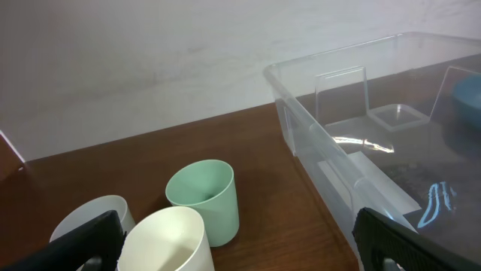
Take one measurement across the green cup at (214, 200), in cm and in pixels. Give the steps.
True size ≈ 9.9 cm
Edge pixels: (185, 167), (238, 226)
Apparent size = √((238 - 185)² + (226 - 167)²) = 79 px
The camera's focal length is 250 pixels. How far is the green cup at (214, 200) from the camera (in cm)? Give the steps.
Depth = focal length × true size / apparent size = 250 × 9.9 / 79 = 31.3 cm
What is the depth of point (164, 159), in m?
0.503
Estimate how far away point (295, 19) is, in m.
0.551
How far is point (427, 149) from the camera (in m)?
0.357
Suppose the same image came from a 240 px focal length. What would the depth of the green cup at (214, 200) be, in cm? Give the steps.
Depth = focal length × true size / apparent size = 240 × 9.9 / 79 = 30.1 cm
